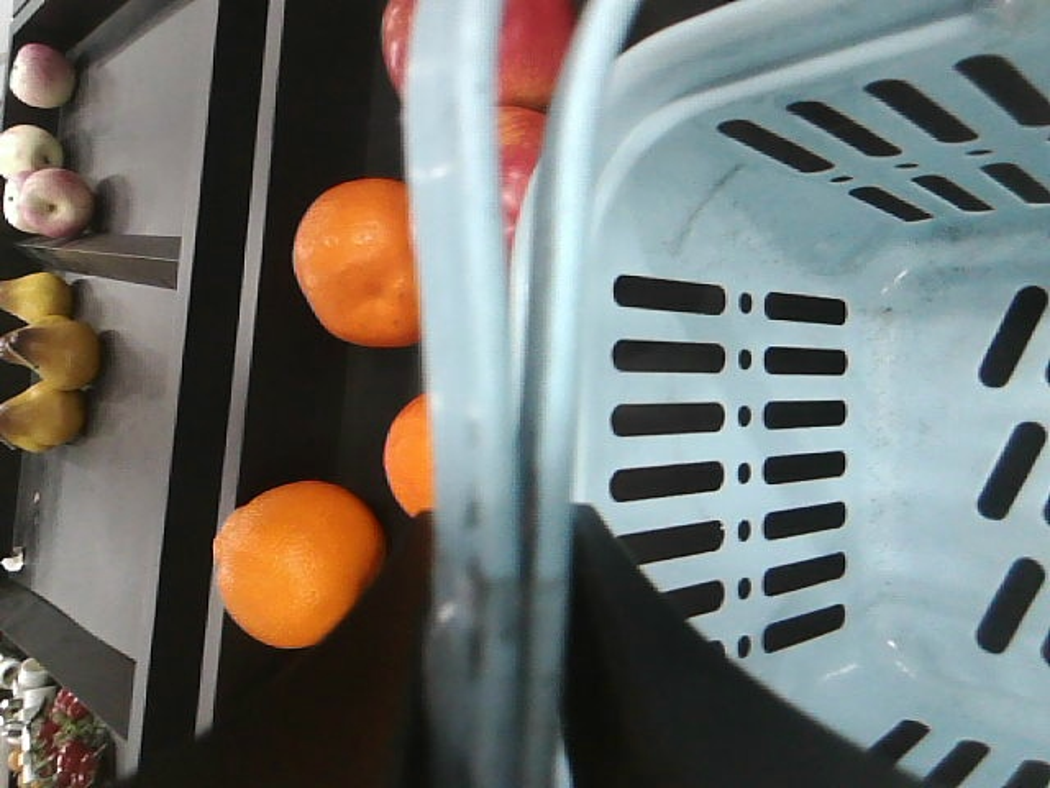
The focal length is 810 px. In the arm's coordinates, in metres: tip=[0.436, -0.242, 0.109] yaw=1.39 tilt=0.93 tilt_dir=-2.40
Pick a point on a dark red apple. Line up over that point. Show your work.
Dark red apple: at (542, 56)
Going straight down, the gripper lands at: (955, 514)
Offset right in the picture ≈ -0.149 m
Offset up in the picture ≈ 0.194 m
Picture right, in the arm's axes = (cos(yaw), sin(yaw)) = (cos(1.39), sin(1.39)) = (0.180, 0.984)
Picture up, in the arm's axes = (-sin(yaw), cos(yaw)) = (-0.984, 0.180)
Move = offset right × picture right + offset up × picture up = -0.149 × (0.180, 0.984) + 0.194 × (-0.984, 0.180) = (-0.218, -0.112) m
Goal = tip + move = (0.436, -0.242) + (-0.218, -0.112) = (0.218, -0.354) m
Length of the move = √((-0.218)² + (-0.112)²) = 0.245 m
Already lined up (within 0.02 m)? 0.245 ≥ 0.02, so no
